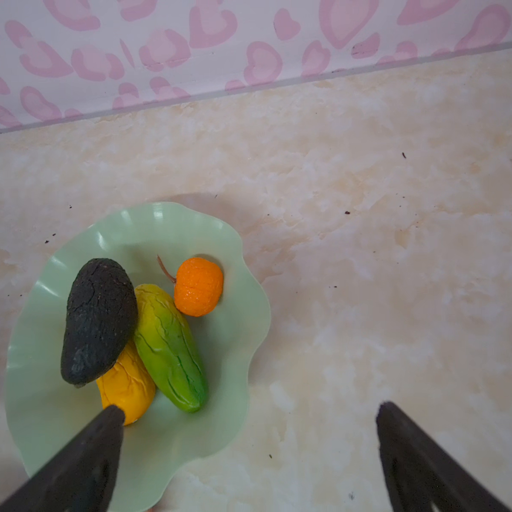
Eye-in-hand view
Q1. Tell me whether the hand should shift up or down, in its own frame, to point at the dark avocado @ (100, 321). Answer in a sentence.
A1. To aim directly at the dark avocado @ (100, 321), the end effector must shift, in its own frame, down.

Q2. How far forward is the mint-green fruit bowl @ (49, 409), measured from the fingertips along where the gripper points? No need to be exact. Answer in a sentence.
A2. Depth-wise, along the approach, the mint-green fruit bowl @ (49, 409) lies in front of the fingers by 0.10m.

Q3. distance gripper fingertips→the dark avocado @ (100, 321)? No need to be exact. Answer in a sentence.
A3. From the end effector fingertips to the dark avocado @ (100, 321) it is 0.16m.

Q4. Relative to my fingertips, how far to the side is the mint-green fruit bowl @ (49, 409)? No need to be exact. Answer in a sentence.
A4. The lateral move that lines the hand up with the mint-green fruit bowl @ (49, 409) is 0.16m to the left.

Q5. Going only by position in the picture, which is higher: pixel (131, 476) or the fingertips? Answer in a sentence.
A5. The fingertips are higher in the picture.

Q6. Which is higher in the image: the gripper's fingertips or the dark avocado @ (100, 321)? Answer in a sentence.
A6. In the image, the dark avocado @ (100, 321) appears higher than the gripper's fingertips.

